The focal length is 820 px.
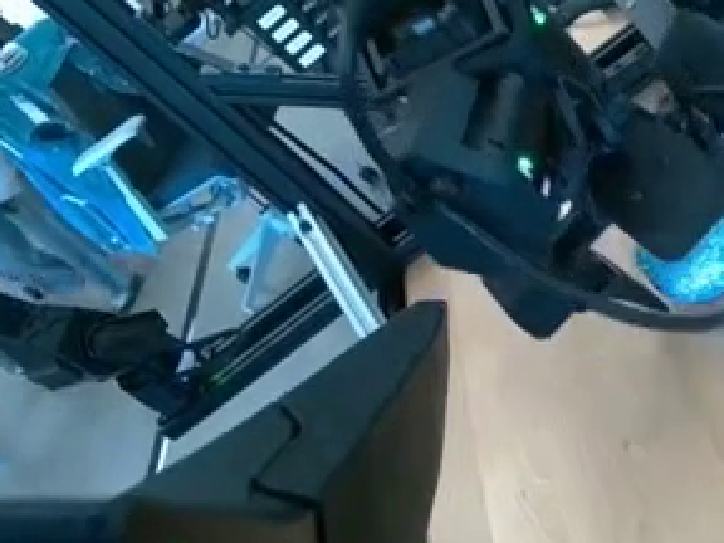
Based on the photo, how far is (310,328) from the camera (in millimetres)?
779

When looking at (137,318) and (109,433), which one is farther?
(109,433)

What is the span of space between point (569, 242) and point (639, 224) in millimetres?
49

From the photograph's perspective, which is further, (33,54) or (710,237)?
(33,54)

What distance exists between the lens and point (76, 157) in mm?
2757

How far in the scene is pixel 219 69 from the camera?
0.637 m

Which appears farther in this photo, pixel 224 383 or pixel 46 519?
pixel 224 383

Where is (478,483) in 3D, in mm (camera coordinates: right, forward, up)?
(73, 510, -130)

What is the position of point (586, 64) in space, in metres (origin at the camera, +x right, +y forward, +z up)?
(0.105, 0.366, 0.097)

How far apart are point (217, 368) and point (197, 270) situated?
2902 millimetres

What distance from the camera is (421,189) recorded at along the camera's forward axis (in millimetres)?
323

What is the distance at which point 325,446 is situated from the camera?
7.0 centimetres

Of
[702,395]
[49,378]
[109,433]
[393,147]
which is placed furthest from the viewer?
[109,433]

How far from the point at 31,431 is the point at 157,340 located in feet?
11.104

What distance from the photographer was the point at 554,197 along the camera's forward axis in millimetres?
316

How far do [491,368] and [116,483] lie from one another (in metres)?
2.657

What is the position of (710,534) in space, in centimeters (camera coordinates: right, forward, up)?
(16.3, 37.1, -12.4)

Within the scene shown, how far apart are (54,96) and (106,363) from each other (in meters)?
2.148

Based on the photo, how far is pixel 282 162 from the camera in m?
0.678

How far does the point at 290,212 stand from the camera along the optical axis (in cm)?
70.0

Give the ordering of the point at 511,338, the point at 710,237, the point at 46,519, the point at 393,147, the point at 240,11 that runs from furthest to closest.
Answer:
the point at 240,11 > the point at 511,338 > the point at 710,237 > the point at 393,147 > the point at 46,519

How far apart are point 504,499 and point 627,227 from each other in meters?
0.197

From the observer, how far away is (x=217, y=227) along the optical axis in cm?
386.7
